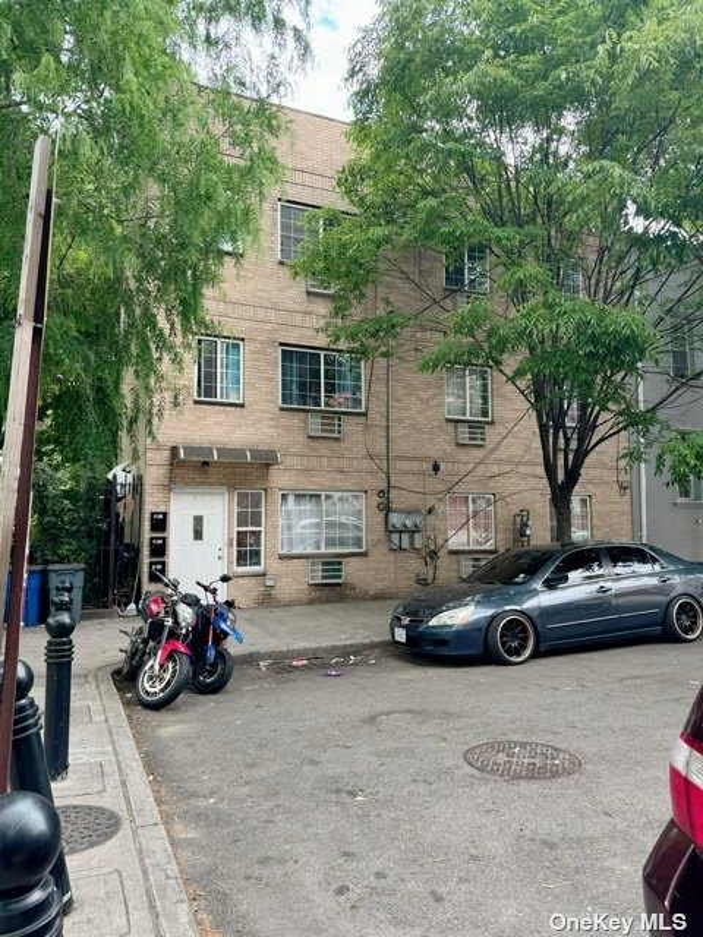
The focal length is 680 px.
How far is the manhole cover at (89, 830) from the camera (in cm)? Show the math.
Edge pixels: (60, 822), (121, 822)
Physical size ≈ 35.5 cm
Size in the image = 121 − 60 = 61 px
Depth = focal length × physical size ÷ size in the image = 680 × 35.5 ÷ 61 = 395.7 cm
